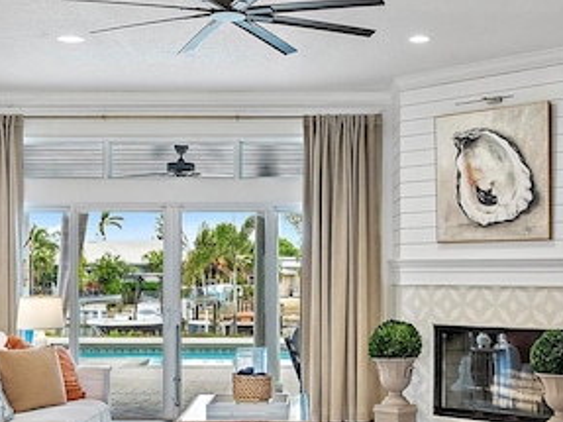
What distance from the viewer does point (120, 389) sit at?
8.01 m

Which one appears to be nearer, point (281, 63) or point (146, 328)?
point (281, 63)

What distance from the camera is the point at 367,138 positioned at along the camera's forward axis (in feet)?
25.7

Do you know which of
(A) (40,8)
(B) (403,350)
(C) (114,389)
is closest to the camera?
(A) (40,8)

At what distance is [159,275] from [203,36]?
12.7 ft

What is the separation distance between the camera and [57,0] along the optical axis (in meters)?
5.29

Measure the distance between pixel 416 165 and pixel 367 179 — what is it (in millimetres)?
731

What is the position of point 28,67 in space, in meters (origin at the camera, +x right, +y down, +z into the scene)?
(-1.88, -1.06, 6.96)

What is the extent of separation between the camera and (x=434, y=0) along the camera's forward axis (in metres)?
5.31

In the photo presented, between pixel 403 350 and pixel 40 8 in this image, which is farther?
pixel 403 350

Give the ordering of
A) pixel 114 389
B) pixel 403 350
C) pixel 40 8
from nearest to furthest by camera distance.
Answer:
pixel 40 8 < pixel 403 350 < pixel 114 389

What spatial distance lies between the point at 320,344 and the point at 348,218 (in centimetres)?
108

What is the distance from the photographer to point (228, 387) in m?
7.88

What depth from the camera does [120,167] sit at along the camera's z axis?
8.16m

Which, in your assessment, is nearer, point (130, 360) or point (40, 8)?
point (40, 8)

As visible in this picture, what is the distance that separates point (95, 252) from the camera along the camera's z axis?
319 inches

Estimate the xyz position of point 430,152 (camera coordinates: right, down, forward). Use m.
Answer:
(1.14, -0.45, 7.07)

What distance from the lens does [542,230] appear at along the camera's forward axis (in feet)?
21.0

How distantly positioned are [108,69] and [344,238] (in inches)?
92.3

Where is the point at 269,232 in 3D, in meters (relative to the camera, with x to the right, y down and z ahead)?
(-0.10, 0.19, 8.11)

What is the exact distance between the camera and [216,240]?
26.6 feet

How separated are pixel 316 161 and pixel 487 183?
167cm

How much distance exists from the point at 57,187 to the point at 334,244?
2479 millimetres
